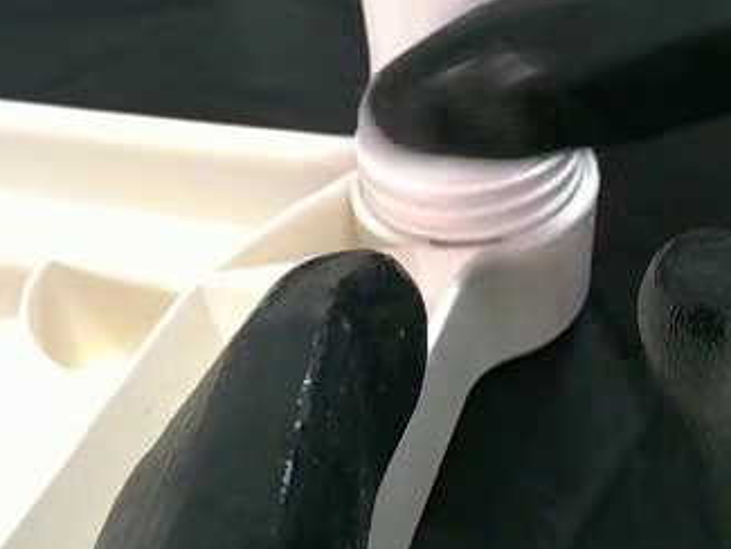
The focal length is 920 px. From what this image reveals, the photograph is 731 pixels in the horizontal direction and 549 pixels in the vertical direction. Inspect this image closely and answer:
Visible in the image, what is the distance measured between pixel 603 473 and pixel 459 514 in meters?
0.031

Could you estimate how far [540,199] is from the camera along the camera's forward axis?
170 millimetres

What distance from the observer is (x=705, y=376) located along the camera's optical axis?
0.268ft

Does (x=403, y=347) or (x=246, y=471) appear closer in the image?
(x=246, y=471)

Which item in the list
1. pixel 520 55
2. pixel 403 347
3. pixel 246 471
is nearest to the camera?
pixel 246 471

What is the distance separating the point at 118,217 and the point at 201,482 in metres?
0.183

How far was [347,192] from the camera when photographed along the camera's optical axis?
0.190m

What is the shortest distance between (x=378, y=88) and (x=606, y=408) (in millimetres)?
92

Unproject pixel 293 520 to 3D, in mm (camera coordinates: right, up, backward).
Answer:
(-5, -16, -63)

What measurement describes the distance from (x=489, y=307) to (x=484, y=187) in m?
0.033

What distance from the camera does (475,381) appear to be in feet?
0.702

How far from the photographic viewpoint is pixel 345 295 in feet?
0.275

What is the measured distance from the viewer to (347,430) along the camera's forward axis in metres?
0.072

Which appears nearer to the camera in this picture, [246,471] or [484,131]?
[246,471]

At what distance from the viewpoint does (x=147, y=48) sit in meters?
0.359

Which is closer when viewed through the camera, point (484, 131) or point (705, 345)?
point (705, 345)

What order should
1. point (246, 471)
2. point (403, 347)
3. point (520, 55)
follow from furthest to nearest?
point (520, 55) > point (403, 347) > point (246, 471)

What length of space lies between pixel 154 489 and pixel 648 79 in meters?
0.088

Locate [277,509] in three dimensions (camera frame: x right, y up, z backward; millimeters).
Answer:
(-6, -15, -62)

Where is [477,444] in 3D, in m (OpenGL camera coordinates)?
(0.025, -0.037, -0.202)

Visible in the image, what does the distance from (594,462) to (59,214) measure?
5.75 inches

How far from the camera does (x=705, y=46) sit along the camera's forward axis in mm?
118

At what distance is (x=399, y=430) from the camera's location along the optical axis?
0.097 m
